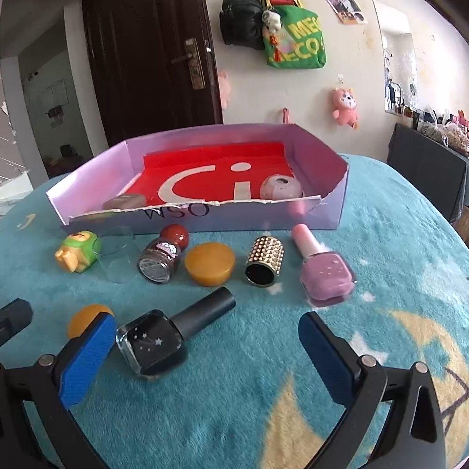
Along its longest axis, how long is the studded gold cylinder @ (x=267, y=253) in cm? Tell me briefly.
I'd guess 3.7 centimeters.
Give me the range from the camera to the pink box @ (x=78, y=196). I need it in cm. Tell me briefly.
Estimated at 25.4 centimeters.
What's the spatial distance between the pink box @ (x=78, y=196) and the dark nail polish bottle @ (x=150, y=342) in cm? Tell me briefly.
About 23.6 centimeters, straight-line.
